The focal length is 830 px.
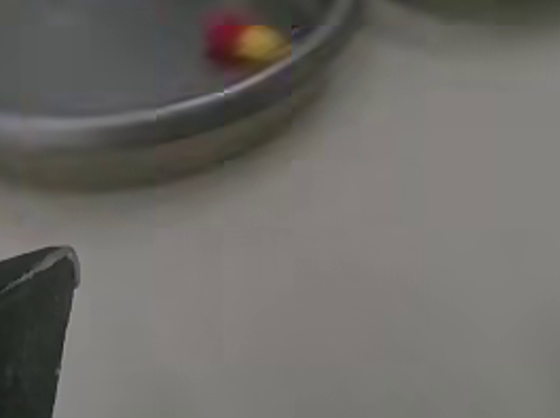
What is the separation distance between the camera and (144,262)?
154 millimetres

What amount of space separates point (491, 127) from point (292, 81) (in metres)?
0.049

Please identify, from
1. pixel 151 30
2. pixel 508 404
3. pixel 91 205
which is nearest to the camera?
pixel 508 404

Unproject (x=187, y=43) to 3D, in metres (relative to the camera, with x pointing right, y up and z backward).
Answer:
(-0.021, 0.038, -0.189)

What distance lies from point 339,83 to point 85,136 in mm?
64

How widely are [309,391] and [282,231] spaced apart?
34 mm

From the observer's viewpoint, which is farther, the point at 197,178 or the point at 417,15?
the point at 417,15

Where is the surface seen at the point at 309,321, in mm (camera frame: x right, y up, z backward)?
(6, -20, -149)

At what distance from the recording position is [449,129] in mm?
181

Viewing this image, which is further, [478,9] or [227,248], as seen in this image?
[478,9]

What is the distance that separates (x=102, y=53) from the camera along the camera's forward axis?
19.0cm

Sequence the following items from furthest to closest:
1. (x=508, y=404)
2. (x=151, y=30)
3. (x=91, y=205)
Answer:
1. (x=151, y=30)
2. (x=91, y=205)
3. (x=508, y=404)

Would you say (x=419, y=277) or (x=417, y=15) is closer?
(x=419, y=277)

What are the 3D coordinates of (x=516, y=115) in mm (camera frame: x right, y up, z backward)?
(53, 21, -185)

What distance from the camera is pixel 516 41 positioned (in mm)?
199

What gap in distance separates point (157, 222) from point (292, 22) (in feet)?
0.214

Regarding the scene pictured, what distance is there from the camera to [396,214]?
0.166 meters

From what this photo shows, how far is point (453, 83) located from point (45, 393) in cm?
12.8

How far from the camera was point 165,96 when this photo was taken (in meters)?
0.179

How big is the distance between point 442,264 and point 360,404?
3.4cm

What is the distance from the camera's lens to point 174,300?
149 millimetres

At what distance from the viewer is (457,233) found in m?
0.163

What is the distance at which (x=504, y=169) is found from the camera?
0.573 feet
